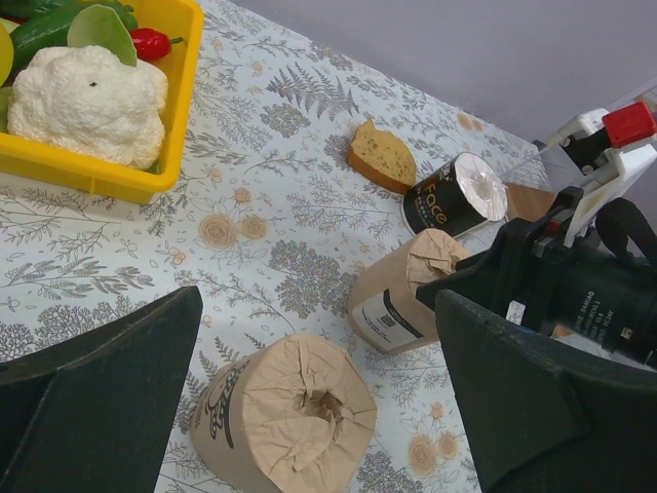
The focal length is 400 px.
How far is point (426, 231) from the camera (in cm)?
41.1
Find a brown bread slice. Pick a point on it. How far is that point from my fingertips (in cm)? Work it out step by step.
Where the fingertips would meet: at (316, 299), depth: about 14.9 cm
Brown bread slice: at (380, 156), depth: about 56.1 cm
Ahead = object depth - fingertip depth = 56.1 - 14.9 = 41.2 cm
Right of the fingertips: about 8.5 cm
Down from the fingertips: about -14.8 cm
Total distance = sqrt(ahead^2 + right^2 + down^2) = sqrt(41.2^2 + 8.5^2 + (-14.8)^2) = 44.6 cm
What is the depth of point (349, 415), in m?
0.283
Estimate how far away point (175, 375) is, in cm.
12.5
